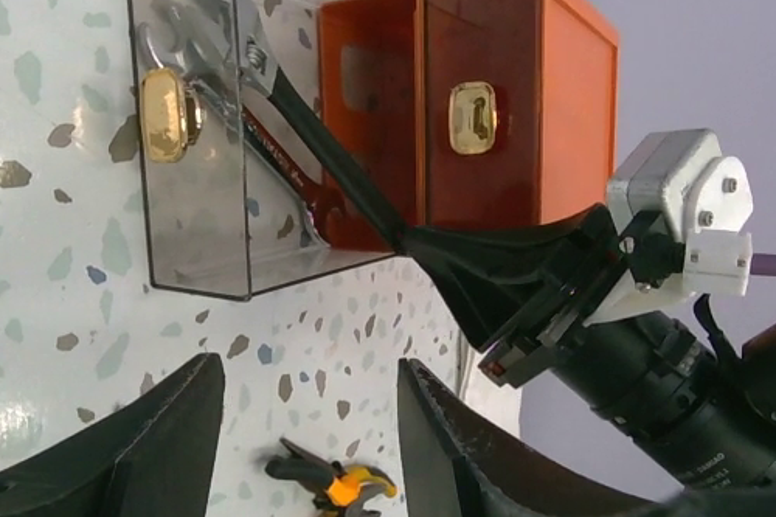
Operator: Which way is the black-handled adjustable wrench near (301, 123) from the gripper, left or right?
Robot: left
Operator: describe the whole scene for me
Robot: A speckled white surface holds an orange drawer unit with gold knobs, and its clear drawer is pulled out with wrenches inside. A second robot arm with a black gripper reaches in from the right, holding a black-handled wrench. A yellow and black hand tool lies on the surface between the near gripper's fingers.
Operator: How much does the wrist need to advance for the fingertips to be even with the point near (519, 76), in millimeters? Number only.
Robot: 215
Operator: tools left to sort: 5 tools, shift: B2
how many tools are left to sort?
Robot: There are 5 tools left to sort.
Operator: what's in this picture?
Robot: A black robot gripper is holding a black-handled tool at an open clear drawer with wrenches in it, next to an orange drawer unit on a speckled white surface.
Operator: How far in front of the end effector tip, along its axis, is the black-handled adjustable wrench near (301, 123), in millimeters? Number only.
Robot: 191
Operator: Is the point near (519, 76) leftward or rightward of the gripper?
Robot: right
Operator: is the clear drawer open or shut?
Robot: The clear drawer is open.
